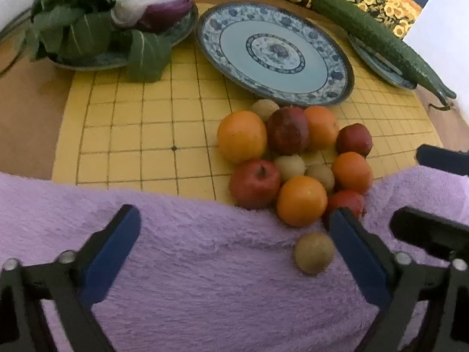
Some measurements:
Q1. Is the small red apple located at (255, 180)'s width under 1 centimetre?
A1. no

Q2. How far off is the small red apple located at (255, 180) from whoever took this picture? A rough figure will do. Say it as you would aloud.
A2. thirteen centimetres

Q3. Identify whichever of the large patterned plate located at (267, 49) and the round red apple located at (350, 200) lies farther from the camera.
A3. the large patterned plate

